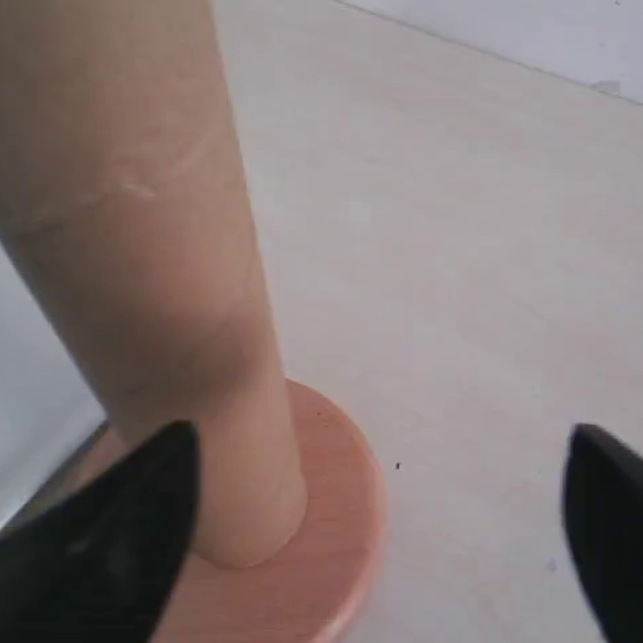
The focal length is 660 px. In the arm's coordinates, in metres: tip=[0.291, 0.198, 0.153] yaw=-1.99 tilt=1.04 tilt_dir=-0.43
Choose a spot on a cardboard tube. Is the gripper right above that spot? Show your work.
Cardboard tube: pixel (105, 170)
Going straight down, the gripper lands: below the image
Gap right in the image ~ -0.046 m
Gap up in the image ~ 0.032 m
Image right, in the arm's axes = (cos(yaw), sin(yaw)) = (cos(-1.99), sin(-1.99)) = (-0.407, -0.913)
Image up, in the arm's axes = (-sin(yaw), cos(yaw)) = (0.913, -0.407)
Move = gap right * image right + gap up * image up = -0.046 * (-0.407, -0.913) + 0.032 * (0.913, -0.407) = (0.048, 0.029) m
New position = tip + move = (0.291, 0.198) + (0.048, 0.029) = (0.339, 0.227) m
Length of the move = sqrt(0.048**2 + 0.029**2) = 0.056 m
Lined up (within 0.02 m)? 0.056 >= 0.02, so no
